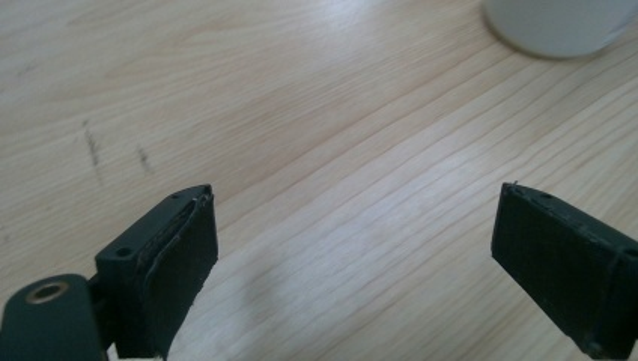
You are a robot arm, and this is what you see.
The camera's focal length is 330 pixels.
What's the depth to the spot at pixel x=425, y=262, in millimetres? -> roughly 128 millimetres
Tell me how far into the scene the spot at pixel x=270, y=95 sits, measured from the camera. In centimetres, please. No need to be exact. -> roughly 17 centimetres
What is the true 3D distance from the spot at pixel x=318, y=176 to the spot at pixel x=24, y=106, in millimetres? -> roughly 161 millimetres
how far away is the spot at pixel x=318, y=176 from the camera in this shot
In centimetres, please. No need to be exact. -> roughly 15 centimetres
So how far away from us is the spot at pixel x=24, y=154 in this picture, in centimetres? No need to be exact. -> roughly 16 centimetres
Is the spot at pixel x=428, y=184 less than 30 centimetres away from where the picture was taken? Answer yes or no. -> yes
